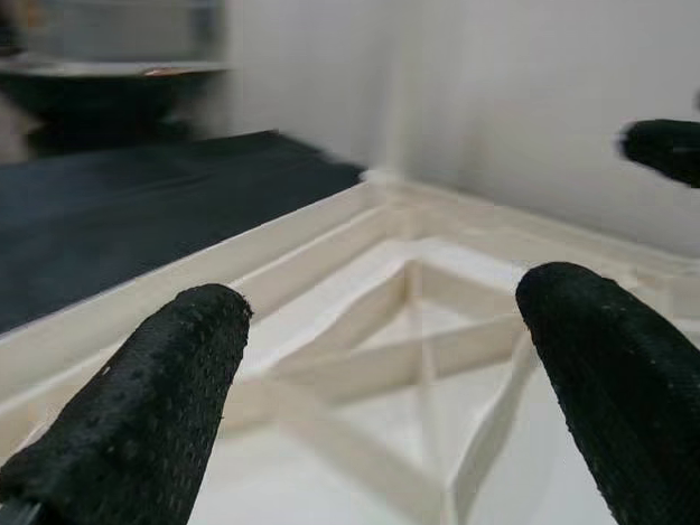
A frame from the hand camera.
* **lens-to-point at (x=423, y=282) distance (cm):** 36.1
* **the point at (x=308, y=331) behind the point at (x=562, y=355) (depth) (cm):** 22.7
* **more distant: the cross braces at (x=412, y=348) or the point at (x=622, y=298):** cross braces at (x=412, y=348)
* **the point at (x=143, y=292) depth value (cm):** 30.3
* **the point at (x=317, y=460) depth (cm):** 22.2
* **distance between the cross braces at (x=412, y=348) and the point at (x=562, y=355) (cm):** 20.0
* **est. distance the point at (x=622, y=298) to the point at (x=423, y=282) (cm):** 28.3
